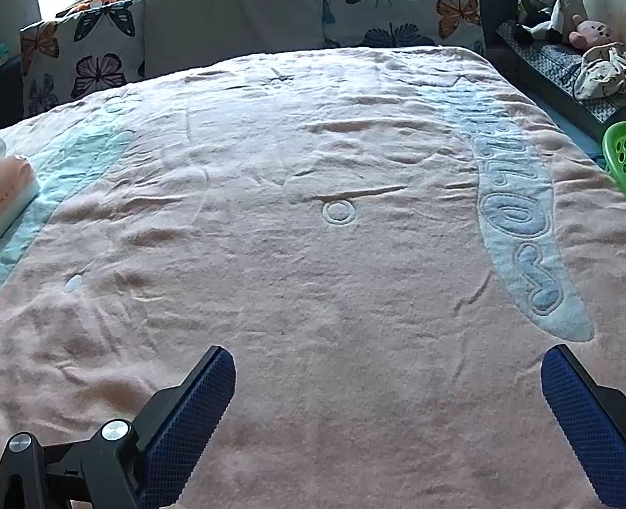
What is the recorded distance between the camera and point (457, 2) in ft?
3.381

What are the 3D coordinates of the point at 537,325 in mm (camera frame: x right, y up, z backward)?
(141, -47, -215)

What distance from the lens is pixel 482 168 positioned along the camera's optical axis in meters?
0.331

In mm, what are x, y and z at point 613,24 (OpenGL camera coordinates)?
(979, 795, -842)

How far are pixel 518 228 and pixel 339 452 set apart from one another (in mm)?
217

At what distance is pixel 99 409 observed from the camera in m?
0.202

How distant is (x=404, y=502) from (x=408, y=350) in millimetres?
89

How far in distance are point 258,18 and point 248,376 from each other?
112.5 cm

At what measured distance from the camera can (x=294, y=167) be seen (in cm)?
34.8

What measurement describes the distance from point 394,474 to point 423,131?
1.078 ft

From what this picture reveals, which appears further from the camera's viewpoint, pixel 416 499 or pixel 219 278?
pixel 219 278

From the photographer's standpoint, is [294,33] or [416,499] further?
[294,33]

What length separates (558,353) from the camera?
93mm

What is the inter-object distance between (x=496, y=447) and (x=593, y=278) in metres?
0.156

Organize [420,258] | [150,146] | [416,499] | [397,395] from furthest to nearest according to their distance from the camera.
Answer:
[150,146]
[420,258]
[397,395]
[416,499]

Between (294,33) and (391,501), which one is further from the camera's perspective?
(294,33)

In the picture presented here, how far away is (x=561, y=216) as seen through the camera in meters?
0.278

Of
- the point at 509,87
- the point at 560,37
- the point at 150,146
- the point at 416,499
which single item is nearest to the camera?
the point at 416,499

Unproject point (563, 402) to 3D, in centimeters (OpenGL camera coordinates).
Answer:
(6.8, -4.3, -8.6)

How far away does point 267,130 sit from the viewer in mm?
403

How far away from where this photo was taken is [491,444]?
0.169 m

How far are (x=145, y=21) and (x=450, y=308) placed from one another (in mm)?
1275

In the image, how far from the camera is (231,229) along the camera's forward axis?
30.0 cm
